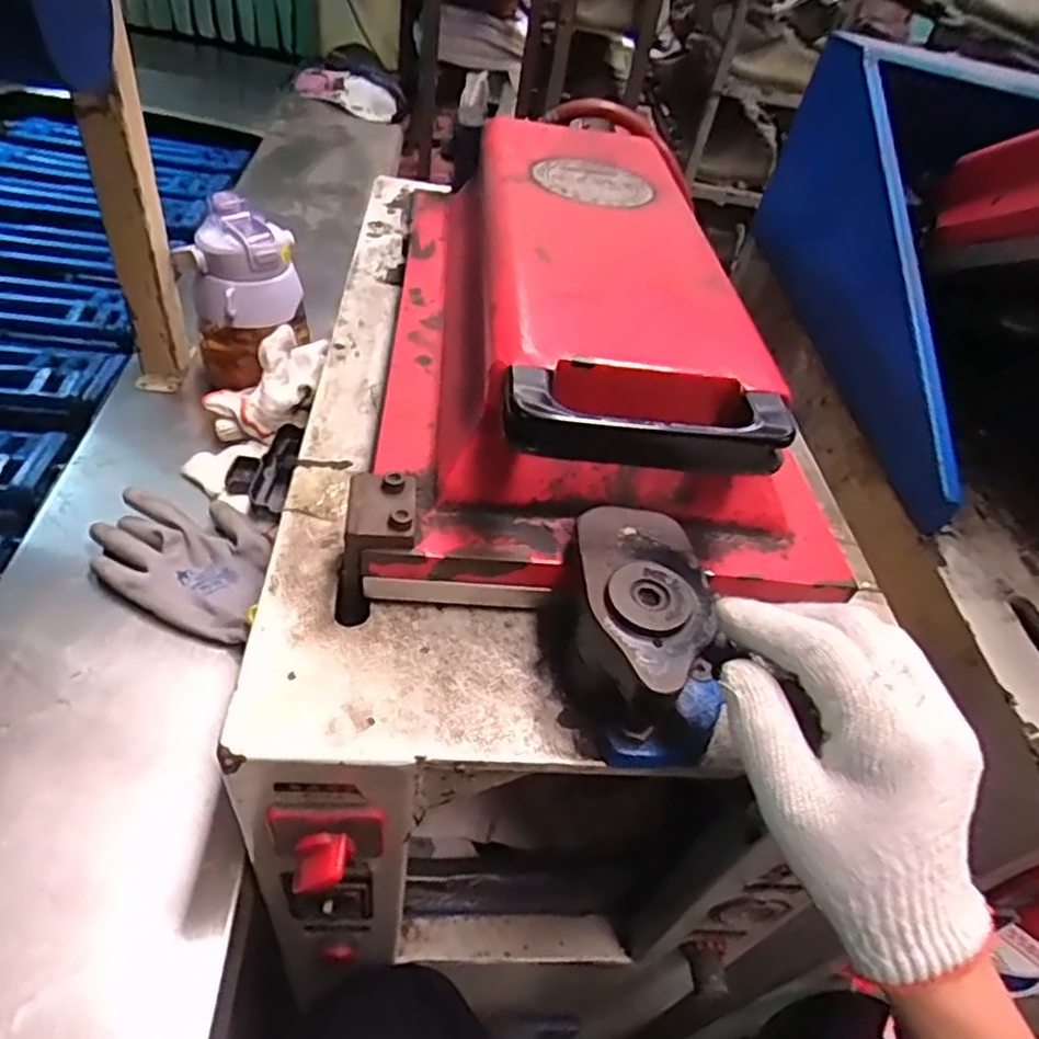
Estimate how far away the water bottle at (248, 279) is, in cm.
70.3
